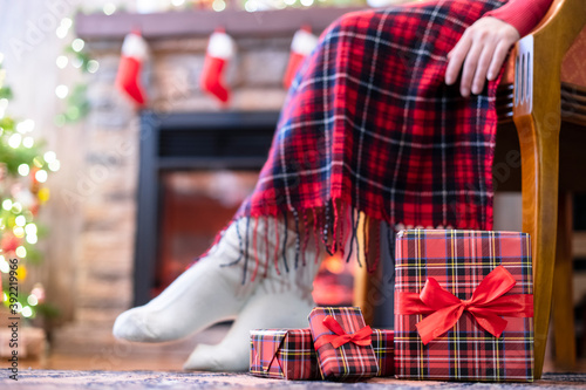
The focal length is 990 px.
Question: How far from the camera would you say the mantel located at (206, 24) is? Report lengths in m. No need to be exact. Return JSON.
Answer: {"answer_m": 2.94}

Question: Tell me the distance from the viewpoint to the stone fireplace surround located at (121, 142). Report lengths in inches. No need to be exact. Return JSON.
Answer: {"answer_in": 119}

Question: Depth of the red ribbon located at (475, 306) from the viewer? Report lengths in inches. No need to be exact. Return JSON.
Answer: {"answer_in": 60}

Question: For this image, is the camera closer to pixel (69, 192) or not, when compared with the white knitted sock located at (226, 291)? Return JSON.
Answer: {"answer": false}

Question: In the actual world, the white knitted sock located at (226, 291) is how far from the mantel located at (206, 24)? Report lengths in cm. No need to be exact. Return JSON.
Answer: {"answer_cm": 142}

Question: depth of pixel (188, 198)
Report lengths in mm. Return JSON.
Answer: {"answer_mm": 3064}

